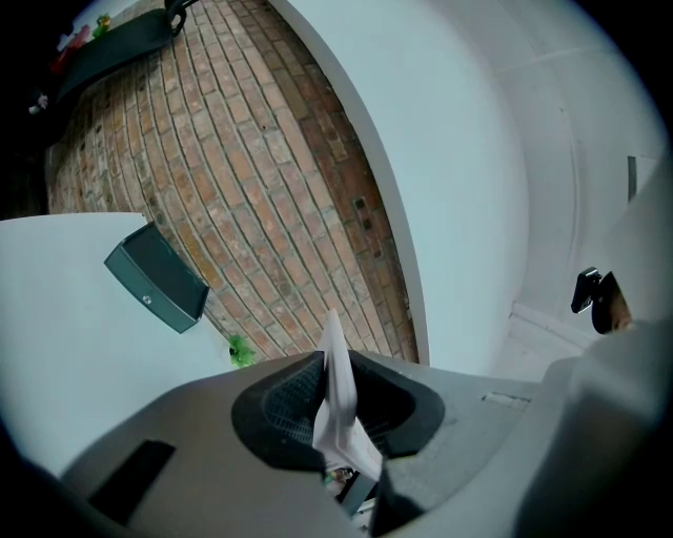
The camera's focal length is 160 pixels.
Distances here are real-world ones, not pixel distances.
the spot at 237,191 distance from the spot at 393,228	52 cm
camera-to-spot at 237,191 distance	39 cm
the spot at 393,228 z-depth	54 cm
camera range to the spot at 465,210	54 cm
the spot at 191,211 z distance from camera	36 cm
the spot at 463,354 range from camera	99 cm
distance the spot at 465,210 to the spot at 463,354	115 cm
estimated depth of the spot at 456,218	53 cm
